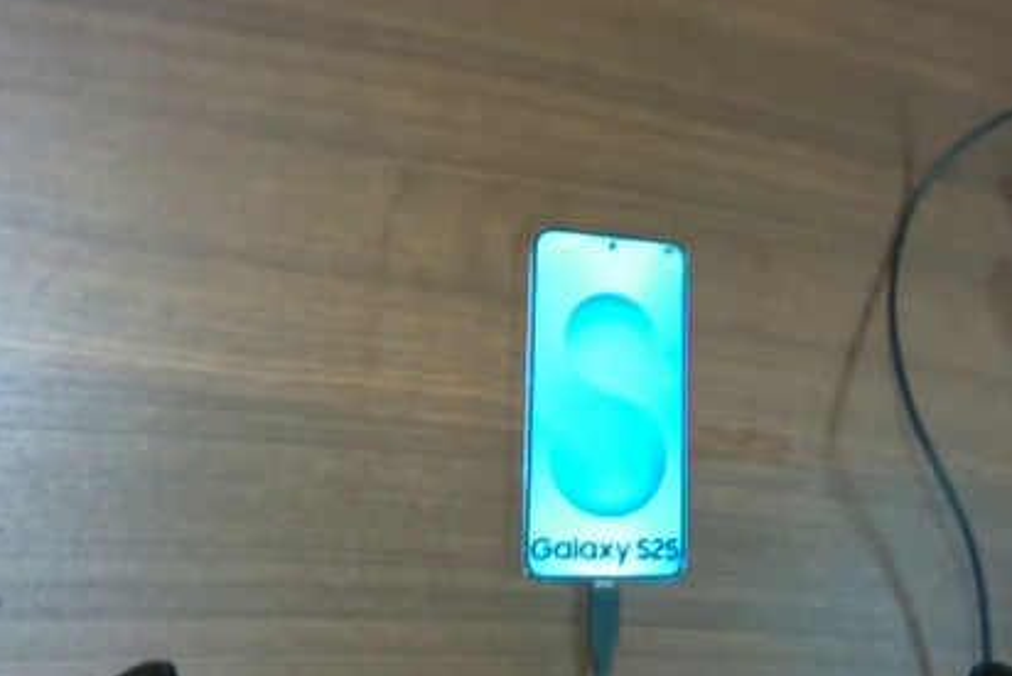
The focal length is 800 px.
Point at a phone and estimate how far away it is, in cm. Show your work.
Location: (610, 281)
Opposite edges: (606, 237), (606, 578)
Span in pixels = 578 - 237 = 341 px
Physical span ≈ 14.4 cm
Depth = focal length × physical span / span in pixels = 800 × 14.4 / 341 = 33.8 cm
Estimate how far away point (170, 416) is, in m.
0.294
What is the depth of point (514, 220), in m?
0.341
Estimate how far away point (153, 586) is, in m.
0.286
